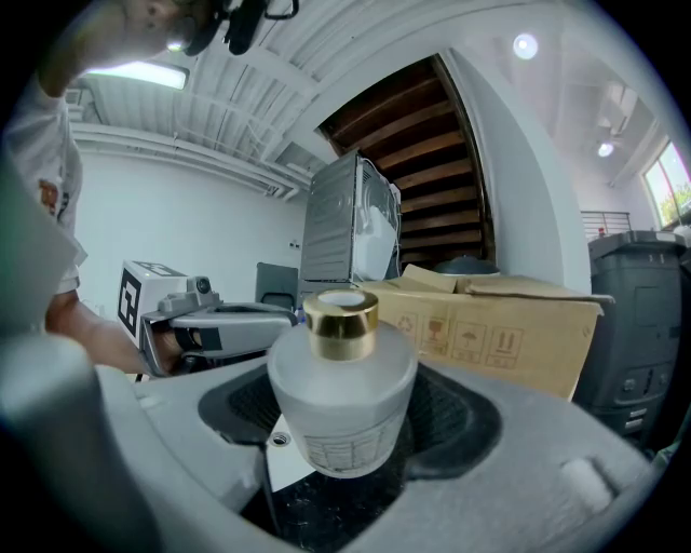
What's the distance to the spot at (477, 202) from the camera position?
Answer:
140.0 centimeters
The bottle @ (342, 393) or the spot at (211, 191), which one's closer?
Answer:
The bottle @ (342, 393)
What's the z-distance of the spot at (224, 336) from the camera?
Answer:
10.4 centimeters
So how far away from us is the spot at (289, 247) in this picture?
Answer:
268.6 centimeters
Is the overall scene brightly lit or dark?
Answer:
Bright
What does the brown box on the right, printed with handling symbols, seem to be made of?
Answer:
It seems to be made of cardboard.
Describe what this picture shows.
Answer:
A fisheye view from a gripper shows a frosted bottle with a gold collar between its jaws, with a person, another gripper-like device, a box and a dark bin in a white-walled room behind it.
